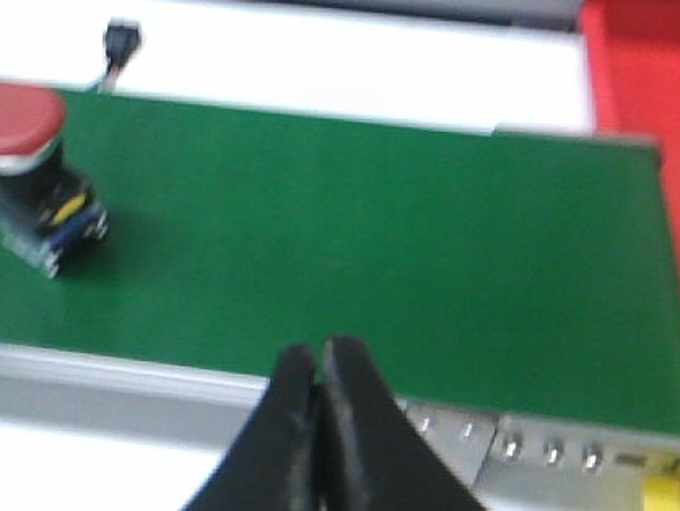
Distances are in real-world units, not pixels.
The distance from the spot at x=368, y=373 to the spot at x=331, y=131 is 11 in.
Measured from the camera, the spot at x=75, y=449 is 14 in away.
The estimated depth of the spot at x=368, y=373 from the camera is 4 in.
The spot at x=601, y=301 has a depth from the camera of 13 in.
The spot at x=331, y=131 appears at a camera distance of 15 in.
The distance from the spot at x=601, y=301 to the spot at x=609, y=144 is 3 in.
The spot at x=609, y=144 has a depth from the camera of 15 in.
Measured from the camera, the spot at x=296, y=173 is 14 in away.
